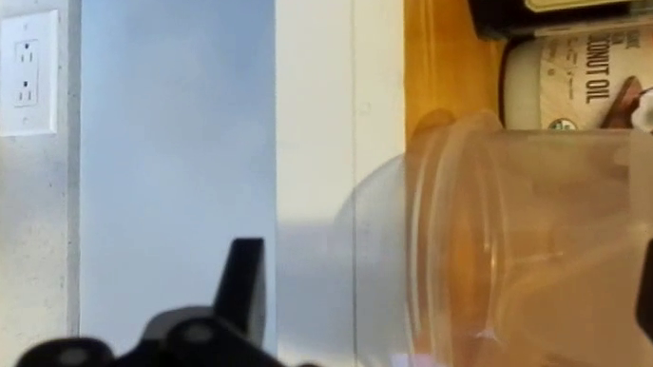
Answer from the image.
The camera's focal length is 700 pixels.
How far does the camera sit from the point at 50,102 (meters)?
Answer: 0.697 meters
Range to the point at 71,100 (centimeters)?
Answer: 69.2 centimeters
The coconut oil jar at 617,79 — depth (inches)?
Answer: 13.1 inches
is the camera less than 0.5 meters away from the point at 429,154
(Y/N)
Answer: Y
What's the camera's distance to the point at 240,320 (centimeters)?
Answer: 12.6 centimeters
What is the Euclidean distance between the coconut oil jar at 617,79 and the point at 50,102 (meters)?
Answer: 0.553 meters
